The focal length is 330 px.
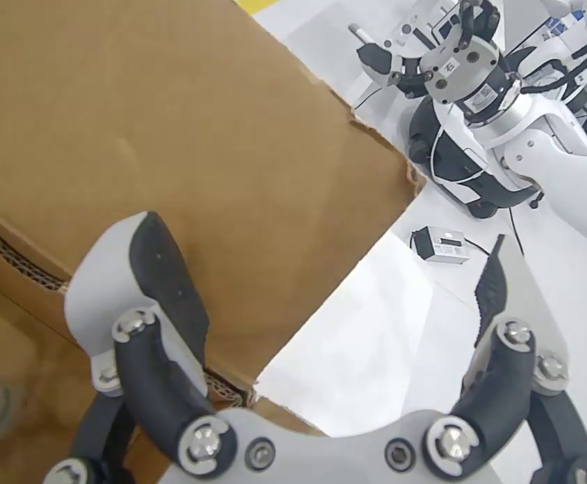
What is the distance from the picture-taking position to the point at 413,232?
1.369m

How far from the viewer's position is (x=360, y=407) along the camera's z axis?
1.176ft

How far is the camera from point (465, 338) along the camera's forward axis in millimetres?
1341

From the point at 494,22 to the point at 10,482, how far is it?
1.672 ft

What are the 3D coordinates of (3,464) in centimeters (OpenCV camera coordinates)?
(-18.2, 13.9, 22.0)

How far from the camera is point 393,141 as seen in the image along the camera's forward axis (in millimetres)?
1586

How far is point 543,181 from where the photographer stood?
32.5 cm

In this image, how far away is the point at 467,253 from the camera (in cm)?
142.3

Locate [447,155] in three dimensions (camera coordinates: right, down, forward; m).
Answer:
(0.713, -0.400, 1.454)

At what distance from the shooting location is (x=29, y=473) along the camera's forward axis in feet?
0.730

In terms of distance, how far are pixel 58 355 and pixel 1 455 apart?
2.55 inches

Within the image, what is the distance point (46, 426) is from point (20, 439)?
0.015 m

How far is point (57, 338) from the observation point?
0.840 feet

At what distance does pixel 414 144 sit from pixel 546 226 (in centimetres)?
131.8

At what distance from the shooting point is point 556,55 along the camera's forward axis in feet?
3.802

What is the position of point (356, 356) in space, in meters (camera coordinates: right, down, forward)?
(0.072, 0.131, 0.381)

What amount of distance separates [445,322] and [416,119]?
97.2 centimetres
